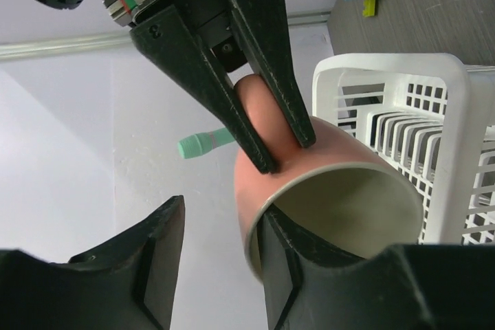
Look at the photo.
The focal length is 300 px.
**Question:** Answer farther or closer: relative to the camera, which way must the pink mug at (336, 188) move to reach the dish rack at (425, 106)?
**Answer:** farther

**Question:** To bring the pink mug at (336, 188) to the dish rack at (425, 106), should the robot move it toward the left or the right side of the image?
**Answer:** right

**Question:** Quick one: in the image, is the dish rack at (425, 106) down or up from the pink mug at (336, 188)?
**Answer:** up

